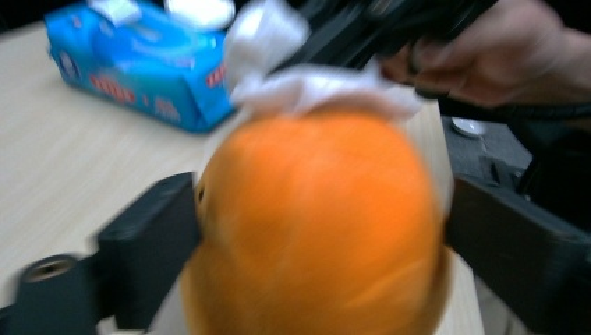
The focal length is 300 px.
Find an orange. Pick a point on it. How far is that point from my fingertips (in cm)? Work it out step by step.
Where the fingertips would meet: pixel (321, 187), depth ≈ 11.4 cm
Orange: pixel (314, 224), depth ≈ 8.5 cm
Forward = object depth − fingertip depth = 8.5 − 11.4 = -2.9 cm
Right of the fingertips ≈ -0.4 cm
Down from the fingertips ≈ 0.8 cm
Distance = √(forward² + right² + down²) = √((-2.9)² + (-0.4)² + 0.8²) = 3.0 cm
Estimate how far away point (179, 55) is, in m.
0.29
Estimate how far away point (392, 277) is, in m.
0.08
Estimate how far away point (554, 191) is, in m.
0.33
